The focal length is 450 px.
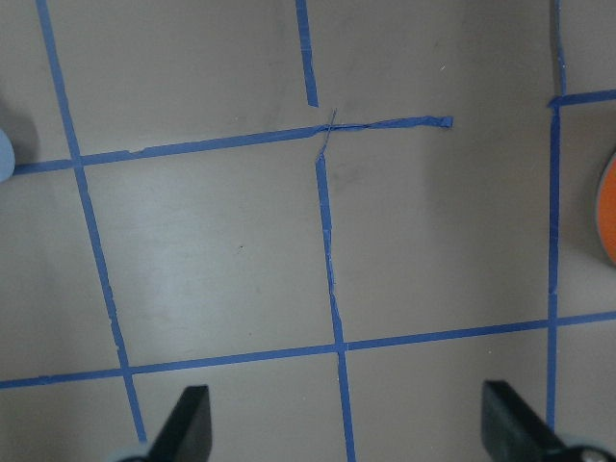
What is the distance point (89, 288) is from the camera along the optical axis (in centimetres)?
48.1

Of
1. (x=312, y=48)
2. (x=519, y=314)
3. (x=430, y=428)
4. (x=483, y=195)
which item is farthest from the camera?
(x=430, y=428)

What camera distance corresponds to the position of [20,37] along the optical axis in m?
0.423

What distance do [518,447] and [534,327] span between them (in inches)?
16.68

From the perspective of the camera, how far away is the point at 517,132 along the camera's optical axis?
0.445 meters

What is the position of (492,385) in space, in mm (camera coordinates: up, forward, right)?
(-48, 139, 57)

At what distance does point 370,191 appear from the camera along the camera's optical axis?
1.502 ft

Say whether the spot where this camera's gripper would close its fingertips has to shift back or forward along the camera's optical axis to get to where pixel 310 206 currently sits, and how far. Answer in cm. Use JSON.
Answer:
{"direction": "forward", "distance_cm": 30.1}

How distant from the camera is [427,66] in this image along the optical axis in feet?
1.412

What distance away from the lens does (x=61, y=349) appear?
0.498 meters

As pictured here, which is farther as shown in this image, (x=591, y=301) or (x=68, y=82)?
(x=591, y=301)

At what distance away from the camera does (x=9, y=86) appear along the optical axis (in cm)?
43.3

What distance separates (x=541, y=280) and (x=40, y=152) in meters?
0.538

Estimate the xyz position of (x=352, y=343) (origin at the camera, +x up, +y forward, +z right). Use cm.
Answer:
(-12.3, 49.7, 4.8)

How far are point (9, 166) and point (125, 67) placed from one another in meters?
0.147

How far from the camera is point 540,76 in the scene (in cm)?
43.2

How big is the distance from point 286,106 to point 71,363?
37.1 centimetres

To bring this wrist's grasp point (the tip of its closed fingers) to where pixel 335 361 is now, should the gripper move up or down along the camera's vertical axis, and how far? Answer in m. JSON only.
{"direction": "down", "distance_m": 0.087}

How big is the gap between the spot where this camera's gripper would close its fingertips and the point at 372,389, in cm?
37.5

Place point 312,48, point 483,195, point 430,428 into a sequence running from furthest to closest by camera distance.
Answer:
point 430,428 > point 483,195 > point 312,48

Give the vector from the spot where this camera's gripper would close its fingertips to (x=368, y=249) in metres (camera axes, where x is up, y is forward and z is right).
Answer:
(0.040, 0.312, 0.050)

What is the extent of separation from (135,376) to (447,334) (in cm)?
35.4

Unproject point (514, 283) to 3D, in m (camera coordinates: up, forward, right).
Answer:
(-0.055, 0.481, 0.221)

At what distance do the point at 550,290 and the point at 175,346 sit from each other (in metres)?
0.415

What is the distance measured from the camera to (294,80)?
433 mm

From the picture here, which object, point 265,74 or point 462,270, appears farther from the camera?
point 462,270

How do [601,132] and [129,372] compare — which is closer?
[601,132]
